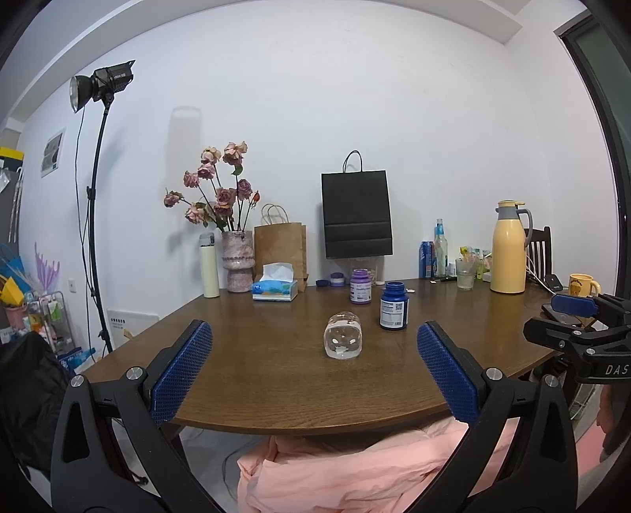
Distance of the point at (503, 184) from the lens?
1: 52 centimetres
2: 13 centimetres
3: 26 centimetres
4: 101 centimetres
4: 101 centimetres
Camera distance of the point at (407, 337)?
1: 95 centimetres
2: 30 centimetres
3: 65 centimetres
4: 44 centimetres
4: 44 centimetres
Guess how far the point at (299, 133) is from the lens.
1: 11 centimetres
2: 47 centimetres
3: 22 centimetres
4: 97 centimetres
4: 97 centimetres
